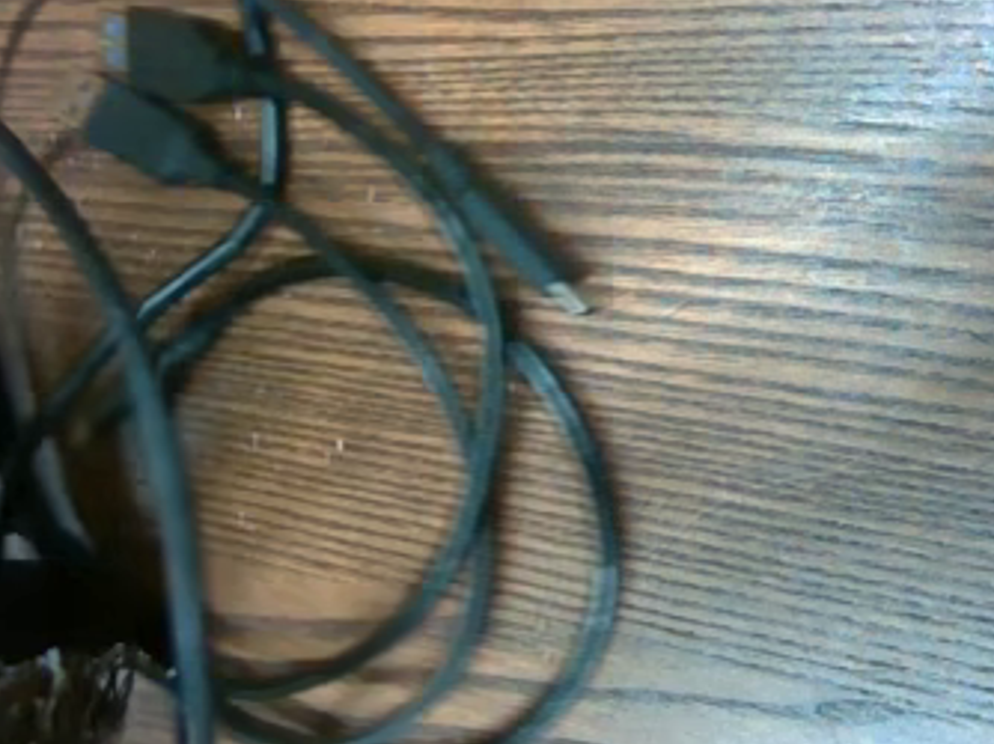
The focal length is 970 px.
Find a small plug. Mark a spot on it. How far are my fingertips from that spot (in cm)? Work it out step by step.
Where the fingertips would meet: pixel (603, 707), depth ≈ 9.5 cm
Small plug: pixel (180, 58), depth ≈ 19.4 cm
Ahead = object depth - fingertip depth = 19.4 - 9.5 = 9.9 cm
Right of the fingertips ≈ -8.6 cm
Down from the fingertips ≈ -9.4 cm
Straight-line distance = √(ahead² + right² + down²) = √(9.9² + (-8.6)² + (-9.4)²) = 16.1 cm
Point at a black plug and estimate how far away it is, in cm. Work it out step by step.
Pixel: (141, 129)
Opposite edges: (148, 174), (180, 110)
Apparent span = √((180 - 148)² + (174 - 110)²) = 72 px
Physical span ≈ 1.5 cm
Distance = focal length · physical span / apparent span = 970 · 1.5 / 72 = 20.2 cm
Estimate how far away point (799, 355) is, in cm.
15.7
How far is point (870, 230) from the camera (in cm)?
14.9
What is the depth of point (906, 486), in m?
0.15
